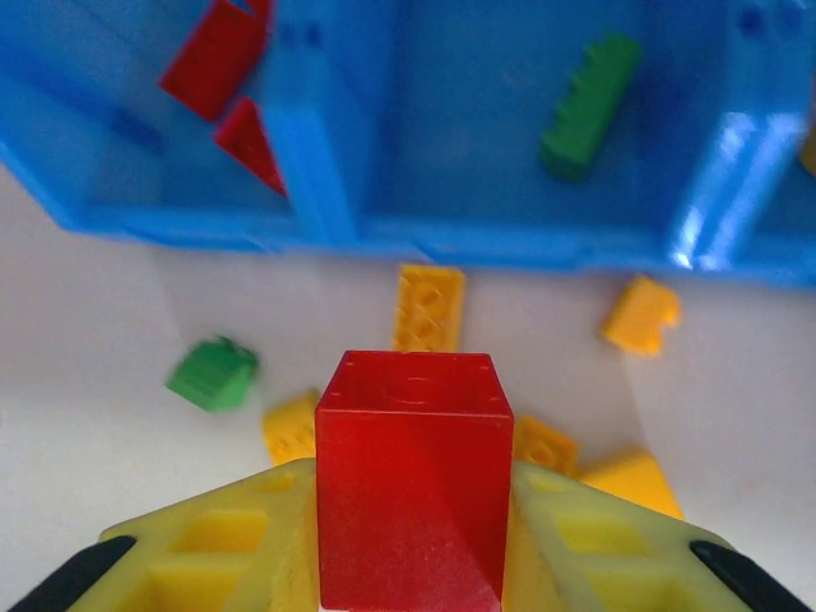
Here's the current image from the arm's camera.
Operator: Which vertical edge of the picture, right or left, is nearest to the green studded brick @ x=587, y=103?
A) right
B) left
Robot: A)
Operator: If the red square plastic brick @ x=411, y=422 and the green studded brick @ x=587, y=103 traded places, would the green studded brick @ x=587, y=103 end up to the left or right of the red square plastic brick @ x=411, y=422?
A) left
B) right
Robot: A)
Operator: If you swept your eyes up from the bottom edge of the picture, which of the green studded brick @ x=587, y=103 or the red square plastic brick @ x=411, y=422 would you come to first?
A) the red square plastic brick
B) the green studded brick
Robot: A)
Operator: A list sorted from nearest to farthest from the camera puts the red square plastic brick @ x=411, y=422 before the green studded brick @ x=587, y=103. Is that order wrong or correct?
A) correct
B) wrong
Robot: A)
